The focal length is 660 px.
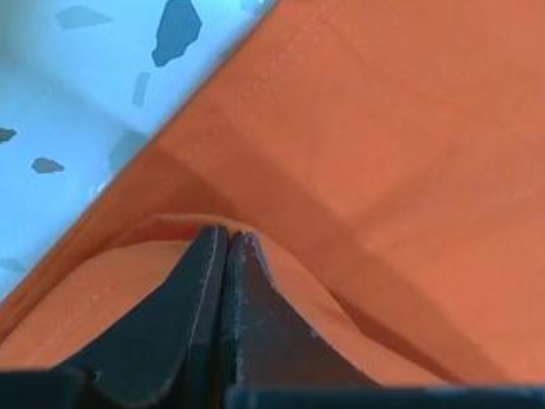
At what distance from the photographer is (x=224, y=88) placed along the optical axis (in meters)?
0.197

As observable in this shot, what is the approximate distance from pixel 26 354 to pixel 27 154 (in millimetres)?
59

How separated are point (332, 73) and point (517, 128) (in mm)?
71

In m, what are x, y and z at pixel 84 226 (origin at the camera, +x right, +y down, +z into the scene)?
(-0.058, 0.006, 0.204)

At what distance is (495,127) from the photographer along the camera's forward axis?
0.736 feet

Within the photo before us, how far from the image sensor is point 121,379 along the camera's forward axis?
0.242 ft

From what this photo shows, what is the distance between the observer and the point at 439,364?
256 mm

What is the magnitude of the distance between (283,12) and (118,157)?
0.067 meters

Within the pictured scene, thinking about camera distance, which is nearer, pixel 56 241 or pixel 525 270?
pixel 56 241

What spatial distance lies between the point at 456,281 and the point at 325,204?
2.44 inches

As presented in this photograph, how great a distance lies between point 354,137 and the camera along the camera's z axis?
0.213 metres

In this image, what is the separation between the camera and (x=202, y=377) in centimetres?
7.9

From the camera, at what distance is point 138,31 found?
0.613 ft

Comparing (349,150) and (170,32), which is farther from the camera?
(349,150)

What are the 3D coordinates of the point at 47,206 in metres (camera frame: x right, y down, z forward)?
(-0.069, 0.000, 0.201)

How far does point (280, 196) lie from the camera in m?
0.215

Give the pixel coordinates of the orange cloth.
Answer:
(525,63)

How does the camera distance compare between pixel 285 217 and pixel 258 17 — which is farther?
pixel 285 217
